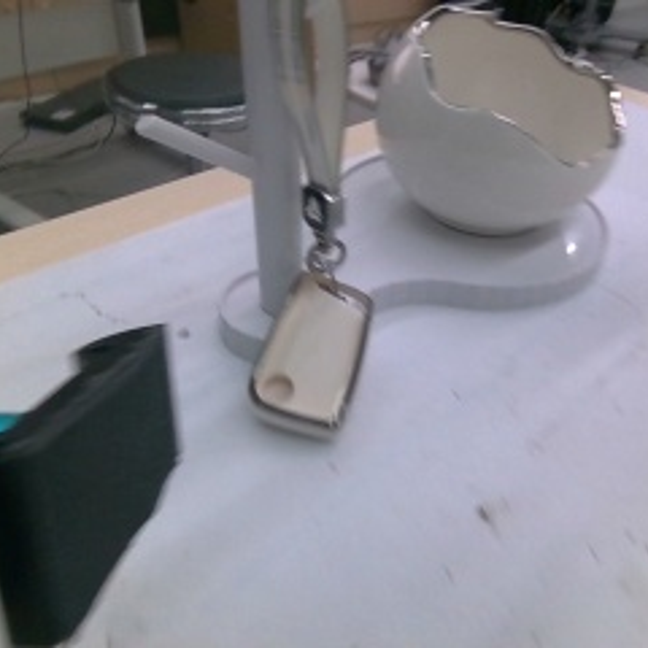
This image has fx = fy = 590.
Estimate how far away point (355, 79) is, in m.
2.52
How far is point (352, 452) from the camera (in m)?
0.23
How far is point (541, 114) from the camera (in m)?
0.36
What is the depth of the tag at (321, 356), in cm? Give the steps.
Actual size ≈ 3.9 cm
Opposite edges: (268, 337), (357, 370)
Apparent size = sqrt((357 - 268)^2 + (370 - 337)^2) = 95 px
Depth = focal length * actual size / apparent size = 590 * 3.9 / 95 = 24.2 cm
